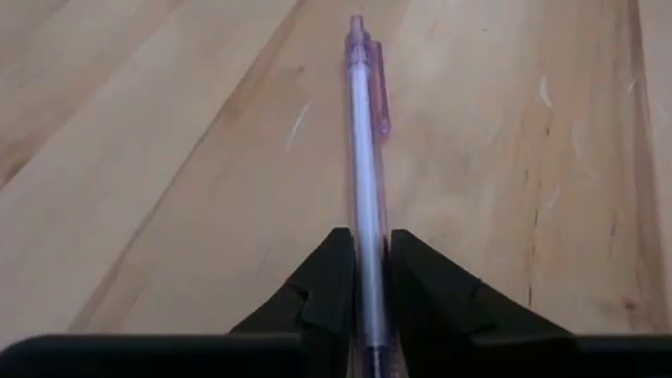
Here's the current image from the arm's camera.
Estimate the distance between the camera and pixel (369, 214). Measure in m. Number only. 0.114
In this picture, how far from the camera is pixel (229, 252)? Measure in m. Number only. 0.112
Tell me how far into the scene pixel (456, 348) sits, measured from the camera. Measure in m. Number only. 0.064
If I'm looking through this camera, how far away is pixel (358, 47)? Measure in m. Number only. 0.152
pixel (206, 312) vs pixel (538, 11), which is further away pixel (538, 11)
